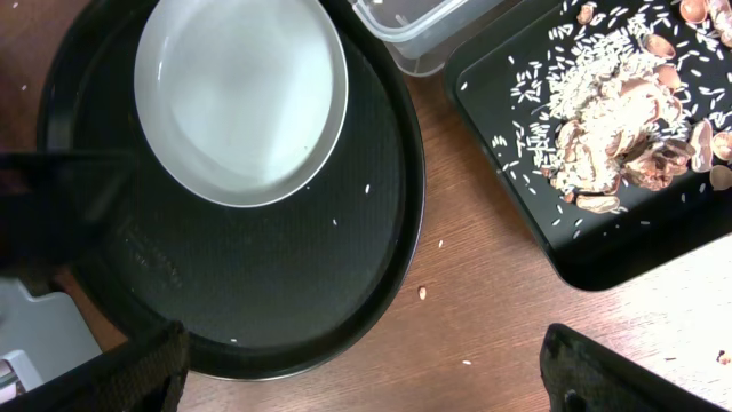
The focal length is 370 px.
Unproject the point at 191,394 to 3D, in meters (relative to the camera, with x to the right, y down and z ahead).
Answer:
(-0.177, 0.195, 0.380)

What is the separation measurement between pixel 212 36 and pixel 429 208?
0.746ft

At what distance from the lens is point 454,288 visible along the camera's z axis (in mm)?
303

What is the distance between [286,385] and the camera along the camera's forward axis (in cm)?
35.3

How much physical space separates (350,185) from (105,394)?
24.6 centimetres

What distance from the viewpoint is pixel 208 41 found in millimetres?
306

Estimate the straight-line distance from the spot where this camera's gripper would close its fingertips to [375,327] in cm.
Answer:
24.0

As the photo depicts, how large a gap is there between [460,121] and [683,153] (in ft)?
0.453

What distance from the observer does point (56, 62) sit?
1.074 feet

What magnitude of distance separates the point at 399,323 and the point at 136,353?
0.265 m

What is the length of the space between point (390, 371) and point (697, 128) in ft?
0.950

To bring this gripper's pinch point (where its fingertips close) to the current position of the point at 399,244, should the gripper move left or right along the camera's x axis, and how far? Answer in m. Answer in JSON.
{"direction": "right", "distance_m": 0.030}

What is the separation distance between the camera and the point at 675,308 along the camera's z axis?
0.269 m

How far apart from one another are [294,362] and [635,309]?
0.278 metres

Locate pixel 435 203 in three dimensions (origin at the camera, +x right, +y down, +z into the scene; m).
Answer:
(0.057, -0.001, 0.295)

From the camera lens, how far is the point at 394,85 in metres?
0.273

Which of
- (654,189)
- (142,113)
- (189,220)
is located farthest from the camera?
(189,220)

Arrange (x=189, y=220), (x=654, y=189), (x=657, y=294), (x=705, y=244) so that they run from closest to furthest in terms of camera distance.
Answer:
1. (x=705, y=244)
2. (x=654, y=189)
3. (x=657, y=294)
4. (x=189, y=220)

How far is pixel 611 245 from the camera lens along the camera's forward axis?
268 millimetres

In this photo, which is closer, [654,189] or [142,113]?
[654,189]

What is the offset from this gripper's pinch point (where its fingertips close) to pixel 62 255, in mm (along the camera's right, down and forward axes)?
(-169, -6, 112)

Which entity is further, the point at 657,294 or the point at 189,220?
the point at 189,220

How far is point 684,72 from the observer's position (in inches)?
9.46

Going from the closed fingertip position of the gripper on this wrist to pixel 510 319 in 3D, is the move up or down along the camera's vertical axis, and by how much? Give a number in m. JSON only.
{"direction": "down", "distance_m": 0.057}

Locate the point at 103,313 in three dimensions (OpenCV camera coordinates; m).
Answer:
(-0.252, 0.105, 0.358)

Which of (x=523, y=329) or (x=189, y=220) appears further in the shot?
(x=189, y=220)

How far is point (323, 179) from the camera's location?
1.011 ft
